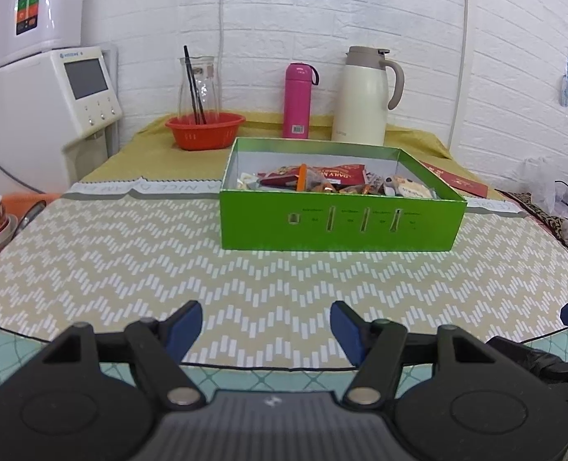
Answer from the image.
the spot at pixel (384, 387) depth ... 6 centimetres
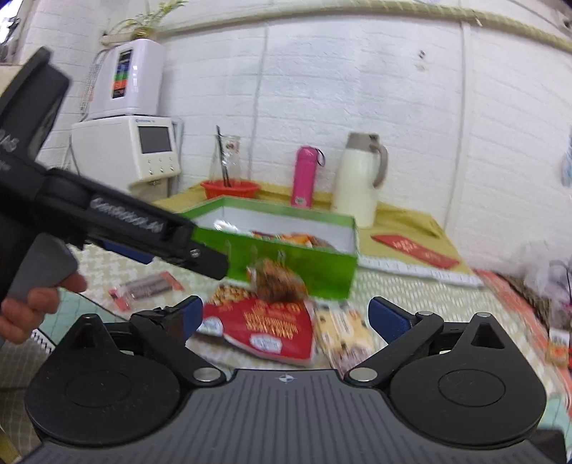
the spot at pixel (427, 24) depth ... 58 centimetres
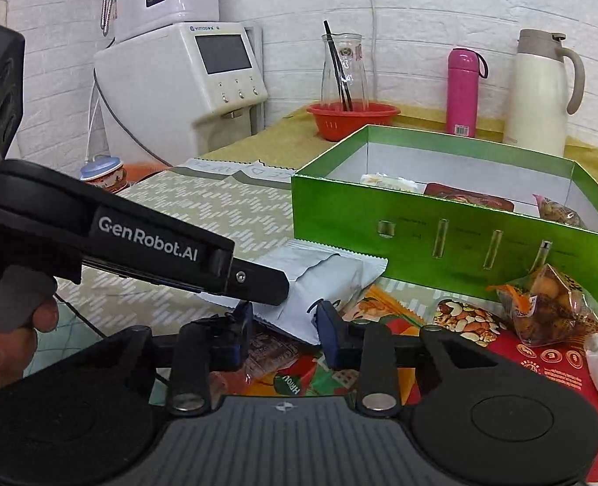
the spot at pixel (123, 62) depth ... 65 centimetres
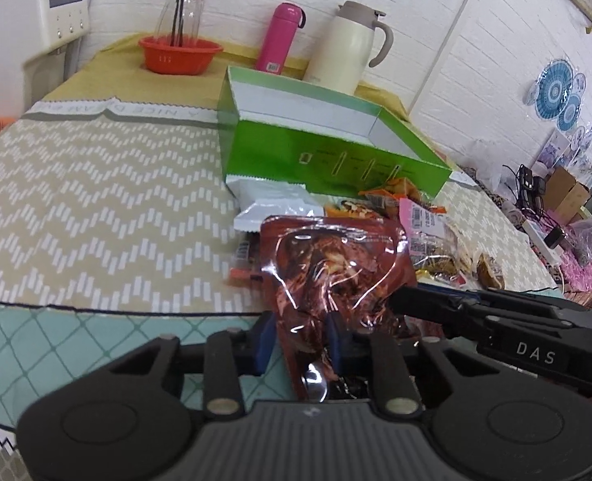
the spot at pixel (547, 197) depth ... 116 centimetres
